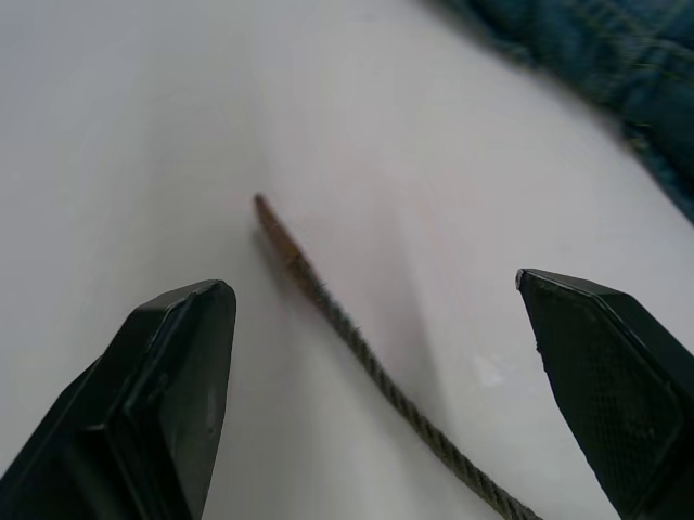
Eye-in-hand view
is the spot at x=399, y=404 further away than 6 cm from cam
Return a boolean. True
Find the difference in distance from the camera, the spot at x=350, y=242 versus the spot at x=385, y=442. Use centimetres. Number only. 2.9
Find the distance between the spot at x=588, y=284 and the camera. Use centimetres. Number only. 8.0
How far is the spot at x=385, y=442 away from the spot at x=588, y=284? Use centimetres. Number only. 8.0
Roughly how much farther back than the spot at x=431, y=356 is the spot at x=607, y=118? Use centimetres. Number only. 7.6
Range to the spot at x=578, y=349? Use centimetres. Number only. 7.5
